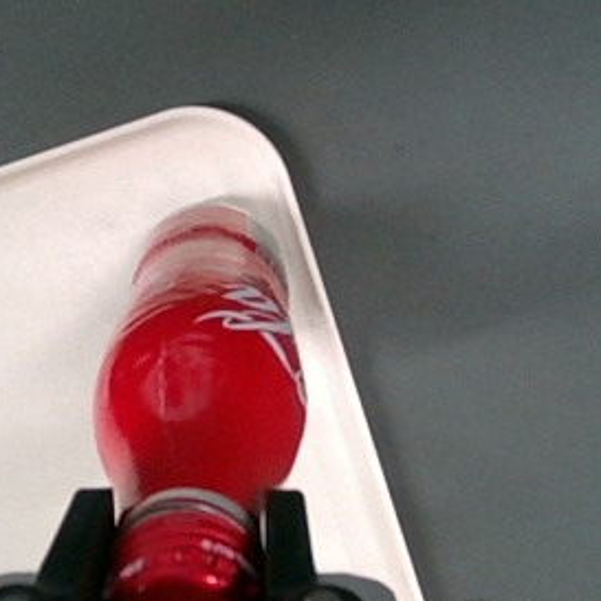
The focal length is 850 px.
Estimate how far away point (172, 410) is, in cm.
17.8
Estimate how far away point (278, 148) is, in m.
0.303
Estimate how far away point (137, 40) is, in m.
0.298
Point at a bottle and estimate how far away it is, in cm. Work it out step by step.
Pixel: (199, 399)
Opposite edges: (100, 453), (296, 453)
Span in the image = 296 − 100 = 196 px
Actual span ≈ 4.3 cm
Depth = focal length × actual span / span in the image = 850 × 4.3 / 196 = 18.6 cm
